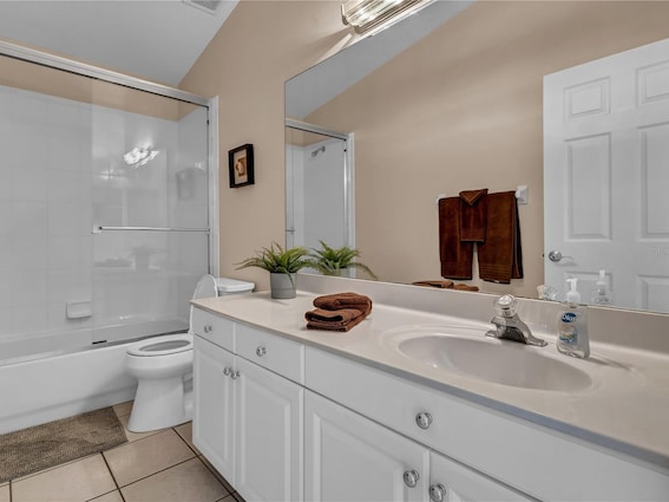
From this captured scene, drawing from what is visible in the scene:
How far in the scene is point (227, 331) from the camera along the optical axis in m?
1.43

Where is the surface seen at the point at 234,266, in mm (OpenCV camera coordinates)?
(-718, 108, 2582)

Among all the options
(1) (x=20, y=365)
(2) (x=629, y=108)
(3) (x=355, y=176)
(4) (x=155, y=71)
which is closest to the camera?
(2) (x=629, y=108)

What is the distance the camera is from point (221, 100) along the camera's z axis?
2.71 metres

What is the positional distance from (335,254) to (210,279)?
0.99 meters

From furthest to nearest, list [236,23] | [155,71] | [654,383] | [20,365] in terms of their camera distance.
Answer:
[155,71]
[236,23]
[20,365]
[654,383]

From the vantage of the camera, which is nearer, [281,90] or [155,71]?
[281,90]

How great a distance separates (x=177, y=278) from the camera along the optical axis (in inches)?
117

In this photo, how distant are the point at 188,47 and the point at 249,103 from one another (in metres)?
1.10

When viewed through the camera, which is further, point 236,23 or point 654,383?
point 236,23

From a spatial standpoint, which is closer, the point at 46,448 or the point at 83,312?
the point at 46,448

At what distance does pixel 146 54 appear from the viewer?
2969mm

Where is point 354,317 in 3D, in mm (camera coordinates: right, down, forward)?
(64, 218, 1216)

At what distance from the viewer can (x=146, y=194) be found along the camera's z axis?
2908mm

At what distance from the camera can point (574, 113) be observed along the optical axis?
1.06 m

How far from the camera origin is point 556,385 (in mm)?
902

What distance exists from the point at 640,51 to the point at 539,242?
1.72 feet

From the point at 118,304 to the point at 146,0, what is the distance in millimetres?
2206

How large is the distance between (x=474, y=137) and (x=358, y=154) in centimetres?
53

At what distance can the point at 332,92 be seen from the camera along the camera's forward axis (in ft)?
5.84

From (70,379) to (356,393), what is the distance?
206 centimetres

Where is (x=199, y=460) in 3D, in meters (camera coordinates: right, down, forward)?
(-0.66, 1.03, 1.78)

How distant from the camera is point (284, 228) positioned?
6.84ft
